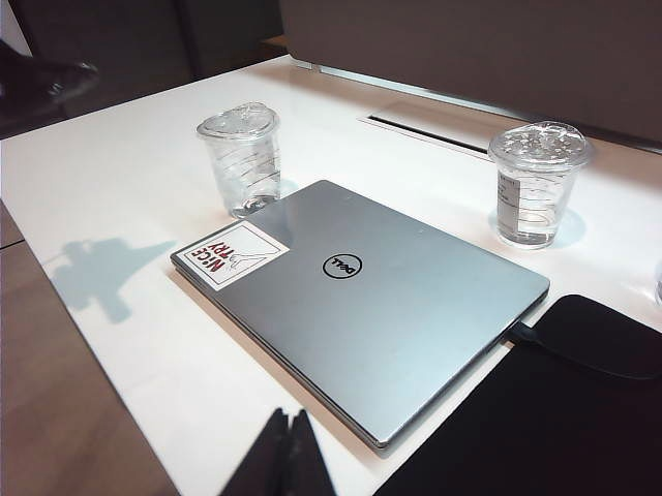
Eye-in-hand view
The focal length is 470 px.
depth check: the laptop located at (363,300) beyond the cup located at (241,156)? Format: JSON Answer: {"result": false}
Report the depth value at pixel (131,324). (Unit: mm) Format: JSON Answer: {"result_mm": 457}
Looking at this photo, what's the depth of pixel (97,181) (mm)? Format: JSON Answer: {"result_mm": 734}
How far does pixel (458,361) lie from the point of view of this shot (mm)? Format: JSON Answer: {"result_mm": 368}
So how much further back is pixel (96,37) than pixel (67,156), then (mm)? Format: JSON Answer: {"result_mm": 1552}
